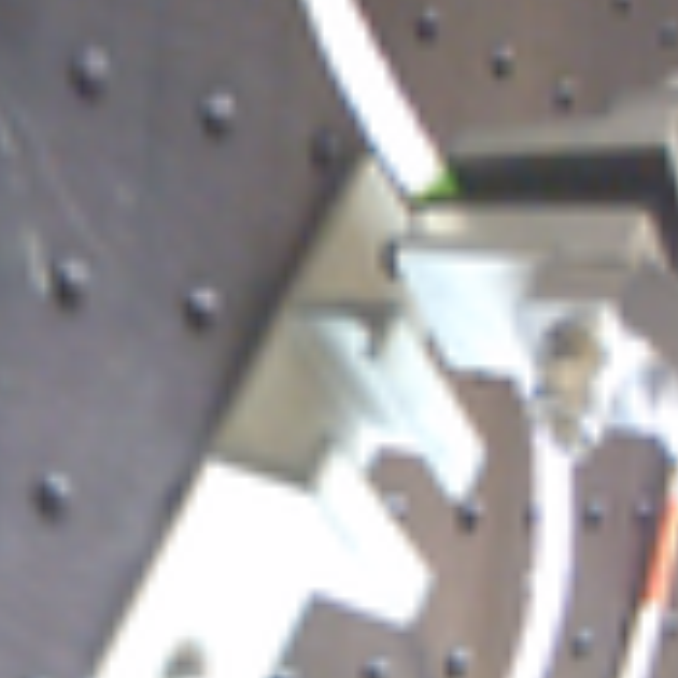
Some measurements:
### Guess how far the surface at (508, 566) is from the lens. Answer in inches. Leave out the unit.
8.8

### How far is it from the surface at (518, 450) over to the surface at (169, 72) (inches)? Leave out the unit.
4.2

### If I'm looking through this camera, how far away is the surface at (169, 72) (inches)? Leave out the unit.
6.3

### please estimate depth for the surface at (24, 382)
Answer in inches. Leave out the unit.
5.7

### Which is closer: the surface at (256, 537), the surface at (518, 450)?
surface at (256, 537)

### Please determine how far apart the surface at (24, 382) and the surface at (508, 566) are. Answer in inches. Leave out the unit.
4.8

